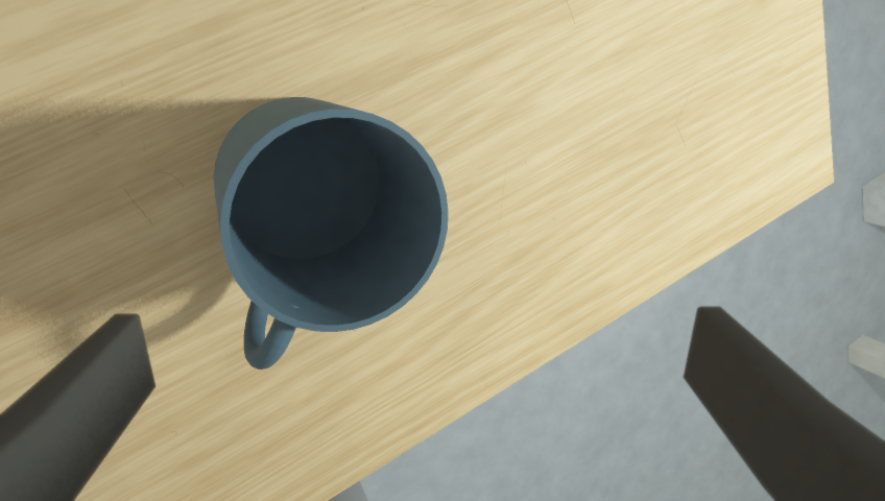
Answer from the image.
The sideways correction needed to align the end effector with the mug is 2 inches left.
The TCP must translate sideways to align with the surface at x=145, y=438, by 6 inches left.
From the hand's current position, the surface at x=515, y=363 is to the right.
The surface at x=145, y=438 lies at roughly 12 inches from the camera.
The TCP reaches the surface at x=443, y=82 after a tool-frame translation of 0 inches right, 1 inch up and 9 inches forward.
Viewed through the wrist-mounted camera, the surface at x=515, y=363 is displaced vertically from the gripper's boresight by 7 inches down.
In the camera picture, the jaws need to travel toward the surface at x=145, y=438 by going down.
